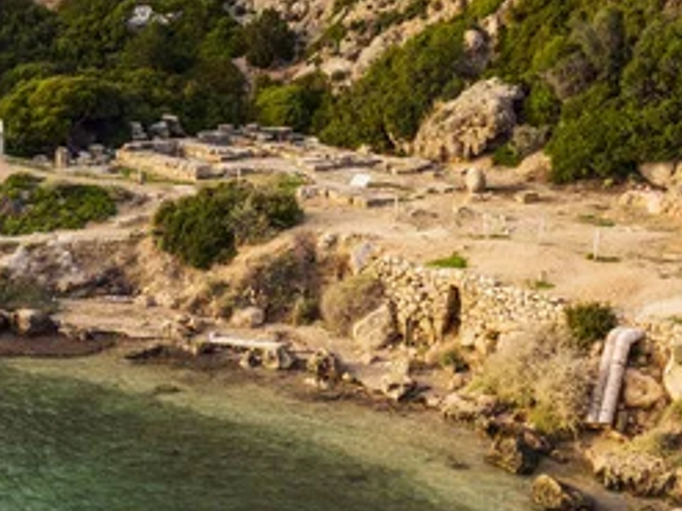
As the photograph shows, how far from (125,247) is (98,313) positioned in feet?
10.8

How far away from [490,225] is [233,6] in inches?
1291

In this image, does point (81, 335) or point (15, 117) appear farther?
point (15, 117)

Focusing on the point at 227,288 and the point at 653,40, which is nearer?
the point at 227,288

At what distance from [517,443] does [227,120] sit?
3225cm

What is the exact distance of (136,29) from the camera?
55.4 metres

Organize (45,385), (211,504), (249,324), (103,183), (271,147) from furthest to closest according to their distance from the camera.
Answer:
(271,147) > (103,183) > (249,324) > (45,385) > (211,504)

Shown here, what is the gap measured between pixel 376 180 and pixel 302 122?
12.3 metres

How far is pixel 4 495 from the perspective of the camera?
17861 millimetres

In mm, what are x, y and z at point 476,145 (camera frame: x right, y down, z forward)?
(5409, -4616, 41837)

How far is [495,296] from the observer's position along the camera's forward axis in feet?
83.7

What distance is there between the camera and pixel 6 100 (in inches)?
1689

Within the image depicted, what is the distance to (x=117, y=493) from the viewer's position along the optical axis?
18395 millimetres

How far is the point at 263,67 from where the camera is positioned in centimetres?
5358

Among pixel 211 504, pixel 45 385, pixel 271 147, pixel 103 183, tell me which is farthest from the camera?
pixel 271 147

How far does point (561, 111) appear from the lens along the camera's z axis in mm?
40451

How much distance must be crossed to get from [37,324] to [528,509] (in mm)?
14723

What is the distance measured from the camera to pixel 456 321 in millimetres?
26504

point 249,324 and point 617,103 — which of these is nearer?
point 249,324

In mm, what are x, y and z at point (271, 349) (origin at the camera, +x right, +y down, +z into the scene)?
(-1880, 2479, 26147)

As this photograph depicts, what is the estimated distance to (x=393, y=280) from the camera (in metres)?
28.0

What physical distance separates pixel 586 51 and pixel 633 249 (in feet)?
48.1

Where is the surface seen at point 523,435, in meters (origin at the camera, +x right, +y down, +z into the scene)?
(3.68, 3.73, 21.87)
